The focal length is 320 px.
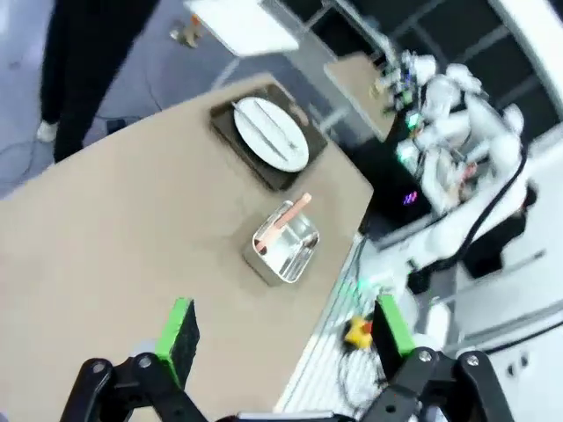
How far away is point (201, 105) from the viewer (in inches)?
30.57

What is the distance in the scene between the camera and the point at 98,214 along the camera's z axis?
0.490 metres

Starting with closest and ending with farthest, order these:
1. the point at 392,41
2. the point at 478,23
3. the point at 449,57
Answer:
the point at 478,23
the point at 449,57
the point at 392,41

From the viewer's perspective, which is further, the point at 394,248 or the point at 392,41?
the point at 392,41

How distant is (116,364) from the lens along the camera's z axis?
0.402 metres

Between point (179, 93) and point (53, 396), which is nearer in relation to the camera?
point (53, 396)

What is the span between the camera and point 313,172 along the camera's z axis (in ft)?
3.130

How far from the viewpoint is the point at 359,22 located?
3.579 meters

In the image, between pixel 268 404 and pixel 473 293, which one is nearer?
pixel 268 404

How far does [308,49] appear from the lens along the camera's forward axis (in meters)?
3.902

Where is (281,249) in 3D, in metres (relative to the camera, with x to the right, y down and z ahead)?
(0.000, 0.075, 0.723)

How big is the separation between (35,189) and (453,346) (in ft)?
5.302

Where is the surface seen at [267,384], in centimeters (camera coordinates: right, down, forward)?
(-2.5, 31.6, 54.3)

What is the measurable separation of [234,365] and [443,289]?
3163 millimetres

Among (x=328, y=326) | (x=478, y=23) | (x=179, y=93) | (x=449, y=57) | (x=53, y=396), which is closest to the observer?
(x=53, y=396)

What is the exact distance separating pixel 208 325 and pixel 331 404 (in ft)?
1.596

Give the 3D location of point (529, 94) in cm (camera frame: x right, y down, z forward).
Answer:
(322.9, -158.3, 304.2)

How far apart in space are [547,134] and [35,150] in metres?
5.280

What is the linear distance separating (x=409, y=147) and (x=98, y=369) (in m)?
2.225

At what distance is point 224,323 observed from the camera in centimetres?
55.3

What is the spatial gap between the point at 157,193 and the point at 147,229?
82 millimetres

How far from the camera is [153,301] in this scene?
0.490 m

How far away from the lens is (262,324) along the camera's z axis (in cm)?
60.0
